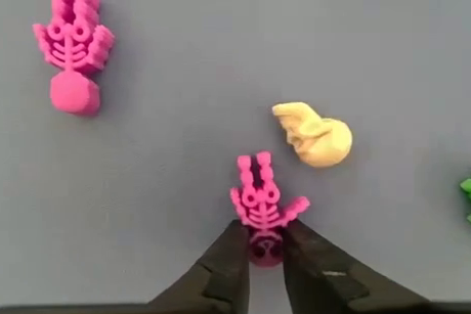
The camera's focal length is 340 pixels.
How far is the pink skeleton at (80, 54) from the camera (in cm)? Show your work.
Physical span ≈ 1.8 cm
Edge pixels: (48, 63), (111, 46)
Span in pixels = √((111 − 48)² + (63 − 46)²) = 65 px
Distance from the camera = focal length × physical span ÷ span in pixels = 340 × 1.8 ÷ 65 = 9.4 cm
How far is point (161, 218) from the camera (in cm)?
10.7
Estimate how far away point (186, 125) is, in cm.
10.3
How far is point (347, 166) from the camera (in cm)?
10.6
